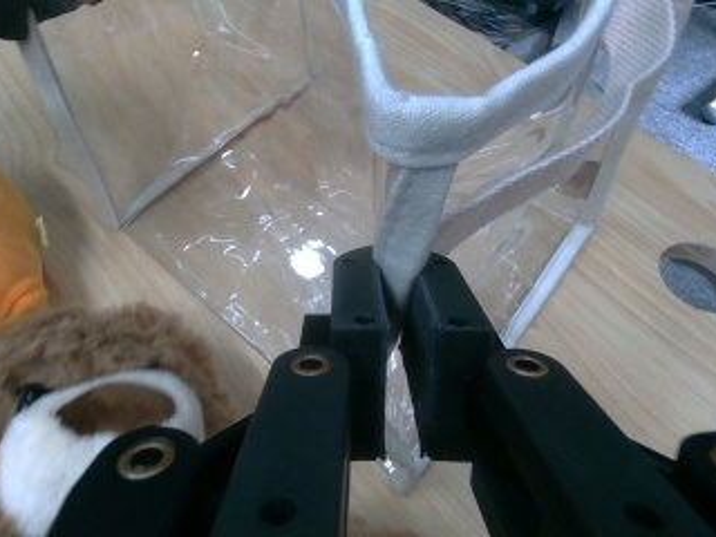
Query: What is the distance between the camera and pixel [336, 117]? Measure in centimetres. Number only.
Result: 37.6
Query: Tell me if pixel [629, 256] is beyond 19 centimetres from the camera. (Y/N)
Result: Y.
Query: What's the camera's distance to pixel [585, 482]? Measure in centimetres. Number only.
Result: 5.2
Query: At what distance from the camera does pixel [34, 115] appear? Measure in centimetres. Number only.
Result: 38.3
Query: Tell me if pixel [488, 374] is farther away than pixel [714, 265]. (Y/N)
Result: N.
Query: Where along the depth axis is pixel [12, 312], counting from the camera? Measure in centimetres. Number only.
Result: 23.5
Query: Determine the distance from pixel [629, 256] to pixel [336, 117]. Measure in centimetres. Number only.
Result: 22.6
